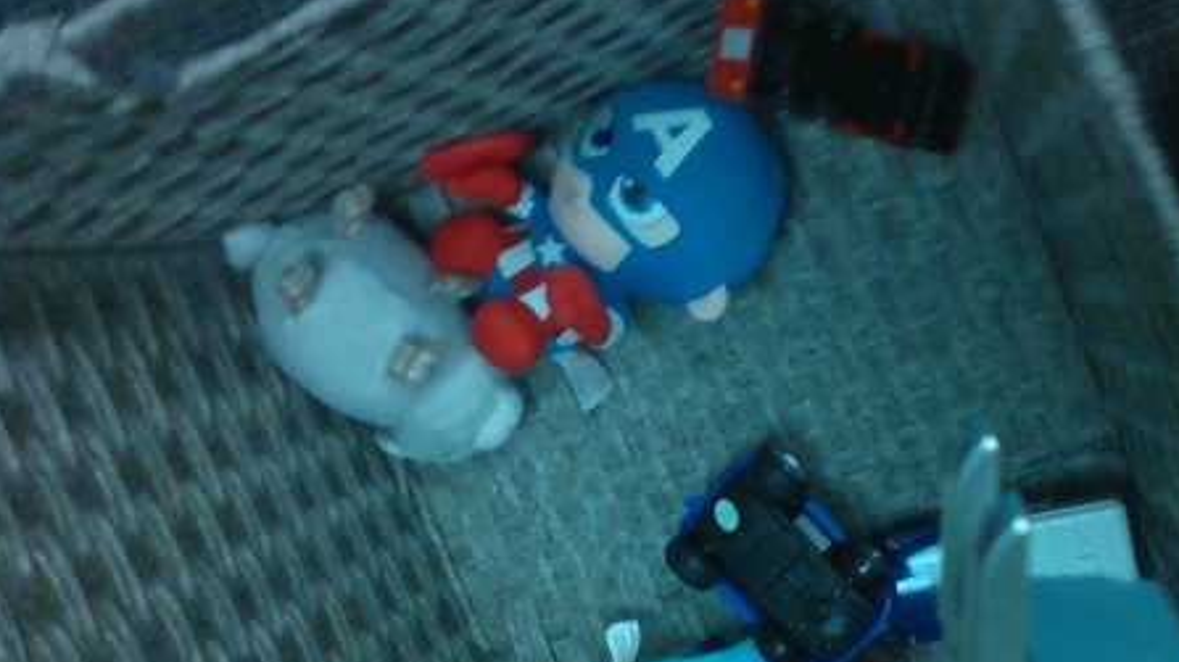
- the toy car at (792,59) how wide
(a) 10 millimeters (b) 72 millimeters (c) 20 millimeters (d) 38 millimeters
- (d)
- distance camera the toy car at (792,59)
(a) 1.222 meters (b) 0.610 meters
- (b)
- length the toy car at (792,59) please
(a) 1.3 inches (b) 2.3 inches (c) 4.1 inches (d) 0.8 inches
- (c)
